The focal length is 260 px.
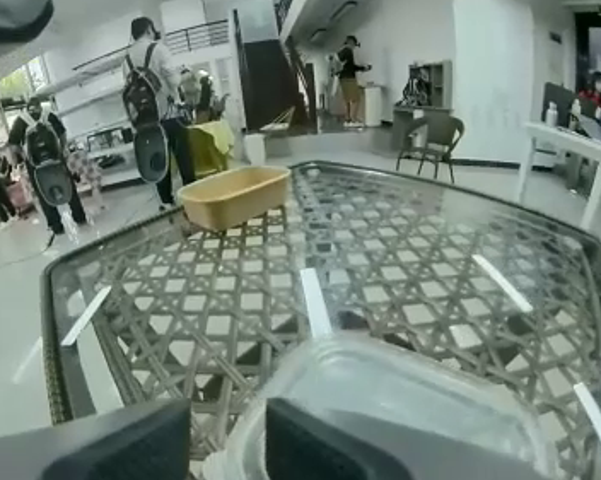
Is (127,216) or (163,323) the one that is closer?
(163,323)

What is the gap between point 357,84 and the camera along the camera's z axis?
4535 millimetres

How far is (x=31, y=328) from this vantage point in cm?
87.6

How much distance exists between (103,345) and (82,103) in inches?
166.57

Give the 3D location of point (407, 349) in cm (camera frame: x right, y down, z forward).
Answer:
(8.2, 7.8, 18.3)

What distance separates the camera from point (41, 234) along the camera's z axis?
1918 millimetres

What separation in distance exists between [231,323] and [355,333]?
0.099 metres

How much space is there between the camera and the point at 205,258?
28.3cm

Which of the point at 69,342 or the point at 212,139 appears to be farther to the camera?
the point at 212,139

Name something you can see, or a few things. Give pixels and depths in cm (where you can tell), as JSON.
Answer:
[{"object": "tan tray", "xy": [233, 197], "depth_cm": 31.1}, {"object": "dark lattice-top table", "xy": [354, 265], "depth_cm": 27.4}, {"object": "clear plastic container", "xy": [403, 393]}]

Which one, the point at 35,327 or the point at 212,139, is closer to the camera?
the point at 35,327

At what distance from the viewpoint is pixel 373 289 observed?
24.2 centimetres

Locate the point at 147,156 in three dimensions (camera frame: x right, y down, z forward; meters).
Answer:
(-1.163, -0.703, 1.759)

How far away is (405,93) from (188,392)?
4282 millimetres

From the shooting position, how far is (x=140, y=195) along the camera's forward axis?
2.829m

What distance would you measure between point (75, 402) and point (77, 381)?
0.021 metres

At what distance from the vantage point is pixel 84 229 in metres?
1.981

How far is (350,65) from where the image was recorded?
4.475 m
